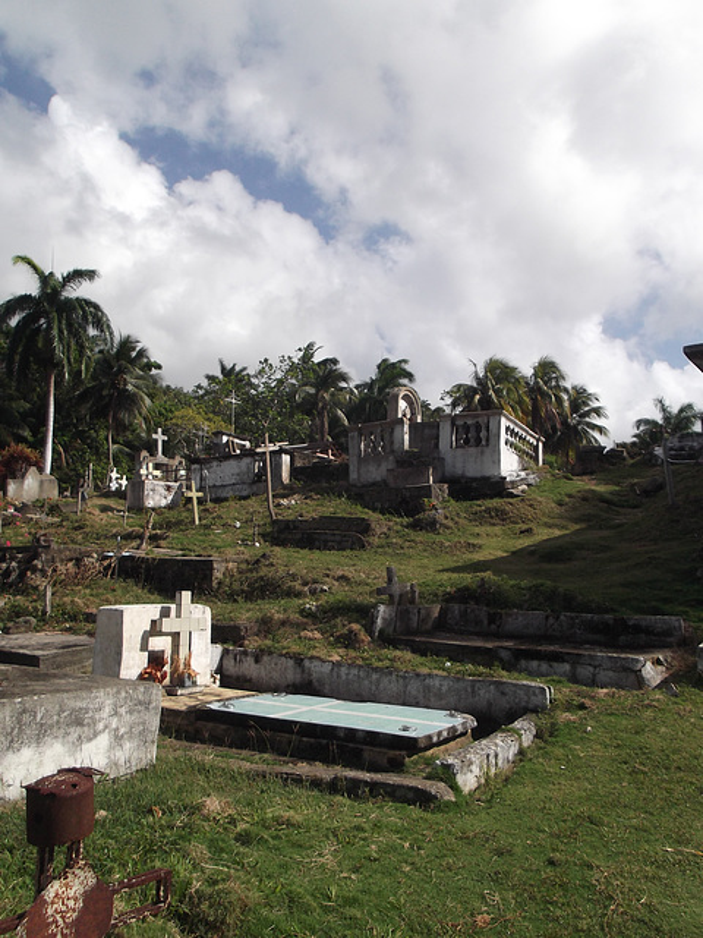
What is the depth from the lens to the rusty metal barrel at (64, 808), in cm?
225.4
